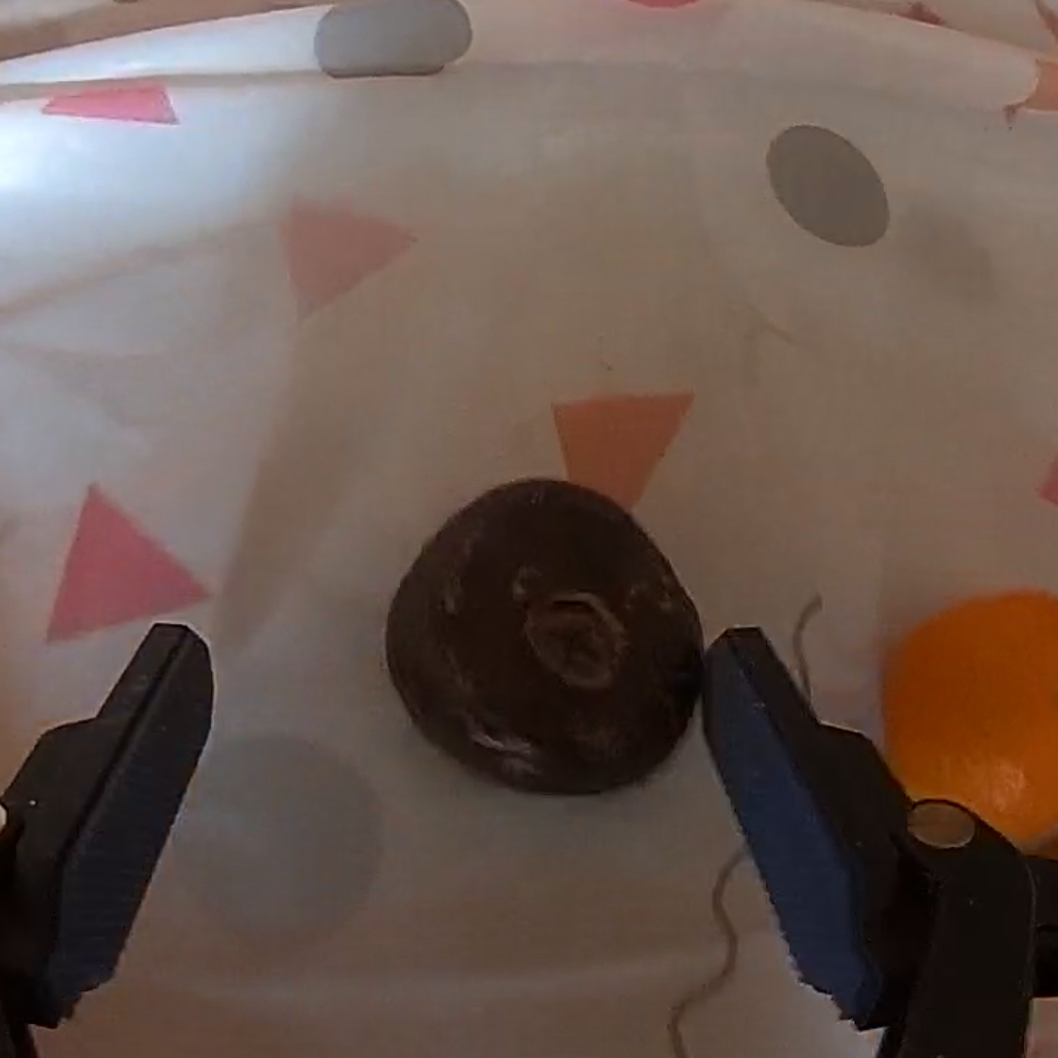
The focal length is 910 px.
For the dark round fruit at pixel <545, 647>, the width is 4.3 centimeters.
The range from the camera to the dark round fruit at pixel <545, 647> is 11.1 centimeters.
